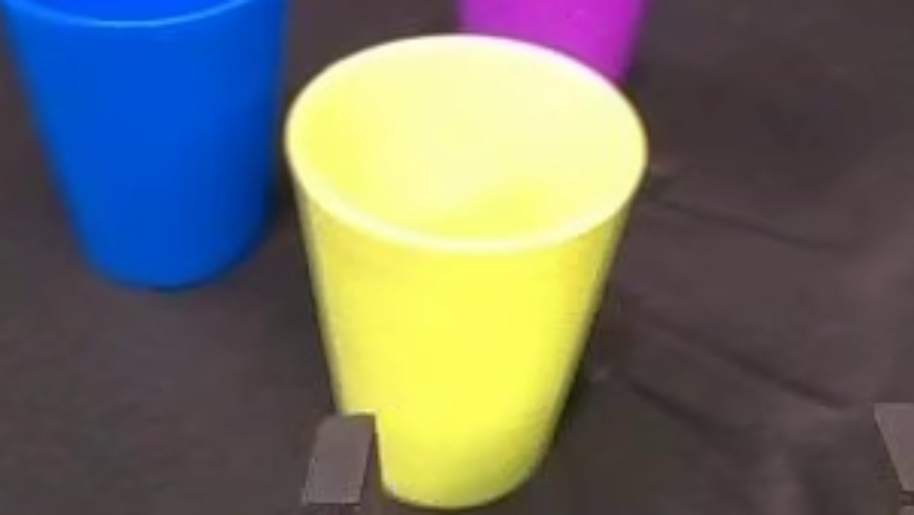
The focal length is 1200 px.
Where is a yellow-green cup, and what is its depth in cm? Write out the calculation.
Position in the image: (464, 162)
Edge pixels: (446, 38), (528, 476)
Apparent span = sqrt((528 - 446)^2 + (476 - 38)^2) = 446 px
Actual span ≈ 9.2 cm
Distance = focal length * actual span / apparent span = 1200 * 9.2 / 446 = 24.8 cm
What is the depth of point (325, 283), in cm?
21.5
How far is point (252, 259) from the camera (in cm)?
30.0
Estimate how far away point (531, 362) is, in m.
0.217
